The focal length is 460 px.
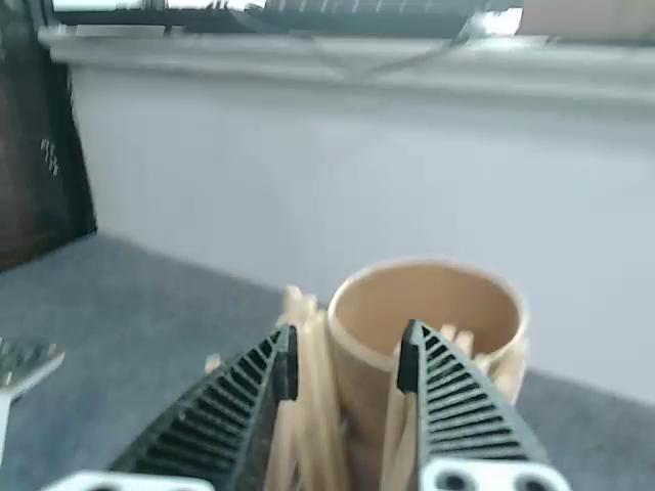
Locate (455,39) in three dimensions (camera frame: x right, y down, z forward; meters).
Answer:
(0.093, -0.166, 0.372)

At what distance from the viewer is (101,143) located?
68.1 cm

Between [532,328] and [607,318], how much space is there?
65 millimetres

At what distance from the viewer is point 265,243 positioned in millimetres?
591

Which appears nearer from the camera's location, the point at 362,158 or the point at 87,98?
the point at 362,158

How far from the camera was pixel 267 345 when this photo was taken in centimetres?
12.0

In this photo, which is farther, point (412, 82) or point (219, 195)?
point (219, 195)

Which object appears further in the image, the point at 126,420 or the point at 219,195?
the point at 219,195

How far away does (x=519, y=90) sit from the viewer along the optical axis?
361mm

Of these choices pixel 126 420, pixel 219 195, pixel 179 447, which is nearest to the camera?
pixel 179 447

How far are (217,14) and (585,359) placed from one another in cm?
49.8

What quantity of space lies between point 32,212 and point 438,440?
0.746 metres

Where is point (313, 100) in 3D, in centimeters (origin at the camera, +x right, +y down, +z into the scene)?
(-2.8, -15.1, 47.9)

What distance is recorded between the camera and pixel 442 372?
0.105m

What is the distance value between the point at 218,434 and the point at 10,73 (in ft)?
2.305

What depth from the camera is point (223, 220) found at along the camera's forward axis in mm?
614

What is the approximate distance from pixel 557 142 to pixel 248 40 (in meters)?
0.315

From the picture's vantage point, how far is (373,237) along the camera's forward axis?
50.3cm

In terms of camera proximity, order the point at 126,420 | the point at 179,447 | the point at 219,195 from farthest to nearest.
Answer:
the point at 219,195
the point at 126,420
the point at 179,447

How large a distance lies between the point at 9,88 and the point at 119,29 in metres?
0.178

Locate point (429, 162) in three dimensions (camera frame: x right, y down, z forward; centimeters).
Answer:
(8.4, -8.0, 43.8)

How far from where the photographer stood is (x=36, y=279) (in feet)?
1.969

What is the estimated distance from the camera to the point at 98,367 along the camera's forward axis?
444 millimetres
